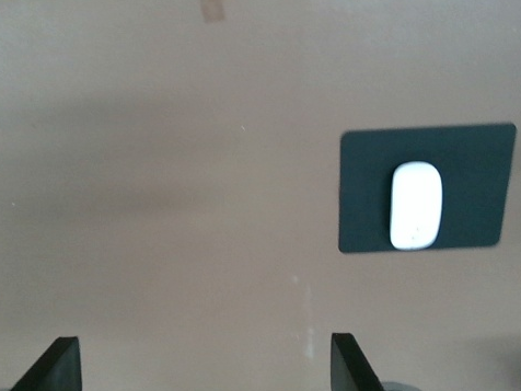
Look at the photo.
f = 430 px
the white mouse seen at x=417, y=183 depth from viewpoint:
51.0 centimetres
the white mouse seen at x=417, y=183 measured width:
6.1 centimetres
